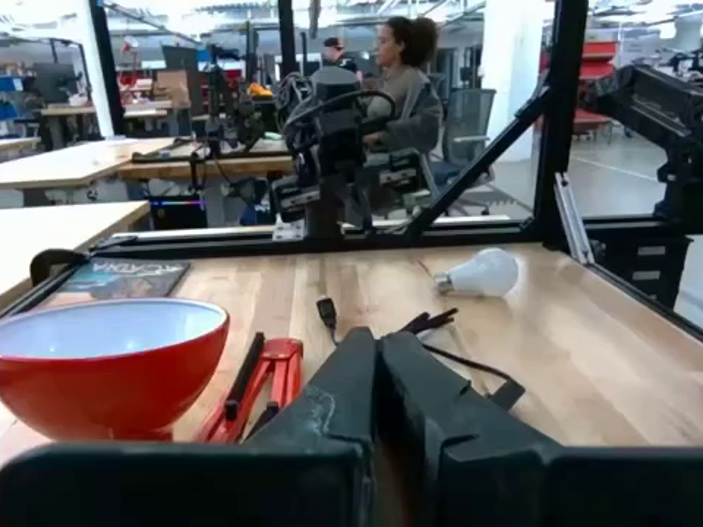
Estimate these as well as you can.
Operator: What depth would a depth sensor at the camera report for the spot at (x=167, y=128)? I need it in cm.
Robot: 445.1 cm
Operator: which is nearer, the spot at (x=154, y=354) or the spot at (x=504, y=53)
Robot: The spot at (x=154, y=354)
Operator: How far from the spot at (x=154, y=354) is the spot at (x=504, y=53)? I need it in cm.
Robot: 481.3 cm
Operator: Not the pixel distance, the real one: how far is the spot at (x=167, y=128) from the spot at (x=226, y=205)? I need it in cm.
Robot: 252.3 cm
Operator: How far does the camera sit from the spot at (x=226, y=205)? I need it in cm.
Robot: 241.4 cm
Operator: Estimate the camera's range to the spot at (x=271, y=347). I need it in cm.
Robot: 42.3 cm
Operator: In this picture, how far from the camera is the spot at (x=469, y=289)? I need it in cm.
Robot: 58.4 cm
